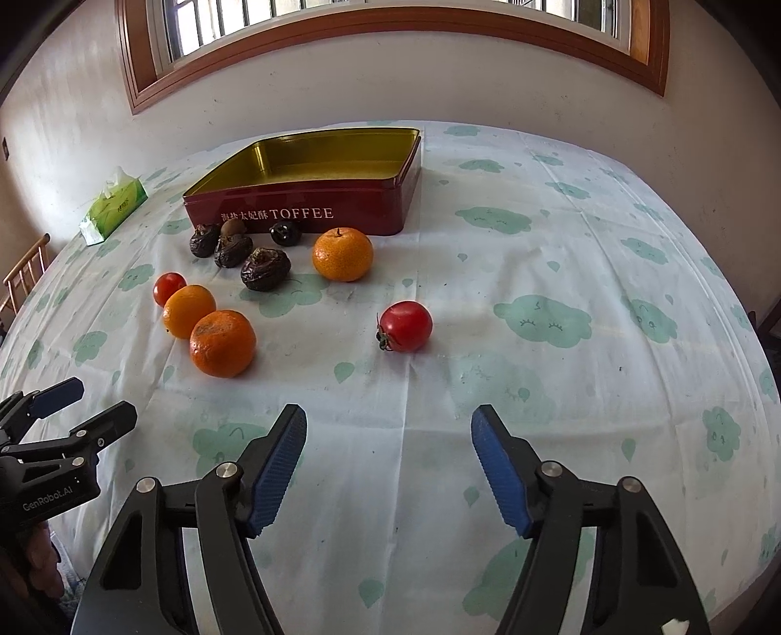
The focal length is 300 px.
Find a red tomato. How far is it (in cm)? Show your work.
Position in the image: (405, 325)
Endpoints: (378, 326), (432, 326)
Size in pixels = 432 - 378 = 54 px
True size ≈ 2.9 cm
Distance = focal length · true size / size in pixels = 300 · 2.9 / 54 = 16.1 cm
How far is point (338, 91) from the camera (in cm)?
53.5
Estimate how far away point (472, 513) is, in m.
0.115
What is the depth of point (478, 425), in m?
0.108
